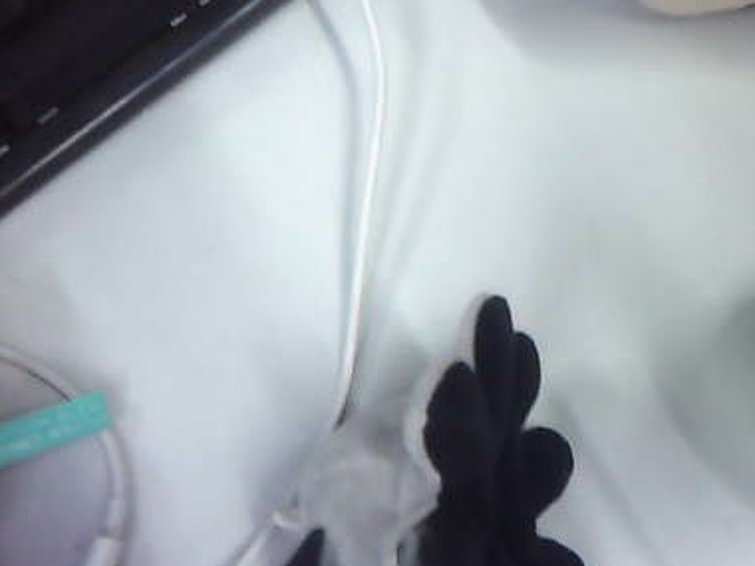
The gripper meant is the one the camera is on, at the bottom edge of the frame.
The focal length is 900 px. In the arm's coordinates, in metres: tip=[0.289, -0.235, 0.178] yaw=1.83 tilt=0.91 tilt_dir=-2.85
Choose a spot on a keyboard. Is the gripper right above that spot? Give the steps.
Keyboard: pixel (4, 24)
Spot straight below the gripper: (435, 559)
Offset right in the image ≈ -0.118 m
Offset up in the image ≈ 0.130 m
Image right, in the arm's axes = (cos(yaw), sin(yaw)) = (cos(1.83), sin(1.83)) = (-0.256, 0.967)
Image up, in the arm's axes = (-sin(yaw), cos(yaw)) = (-0.967, -0.256)
Move = offset right × image right + offset up × image up = -0.118 × (-0.256, 0.967) + 0.130 × (-0.967, -0.256) = (-0.096, -0.147) m
Target = tip + move = (0.289, -0.235) + (-0.096, -0.147) = (0.193, -0.382) m
Distance to move = √((-0.096)² + (-0.147)²) = 0.176 m
Lined up (within 0.02 m)? 0.176 ≥ 0.02, so no
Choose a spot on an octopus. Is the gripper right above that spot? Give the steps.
Octopus: pixel (491, 521)
Spot straight below the gripper: (435, 559)
Offset right in the image ≈ 0.013 m
Offset up in the image ≈ 0.008 m
Image right, in the arm's axes = (cos(yaw), sin(yaw)) = (cos(1.83), sin(1.83)) = (-0.256, 0.967)
Image up, in the arm's axes = (-sin(yaw), cos(yaw)) = (-0.967, -0.256)
Move = offset right × image right + offset up × image up = 0.013 × (-0.256, 0.967) + 0.008 × (-0.967, -0.256) = (-0.011, 0.011) m
Target = tip + move = (0.289, -0.235) + (-0.011, 0.011) = (0.278, -0.224) m
Distance to move = √((-0.011)² + 0.011²) = 0.016 m
Lined up (within 0.02 m)? 0.016 < 0.02, so yes
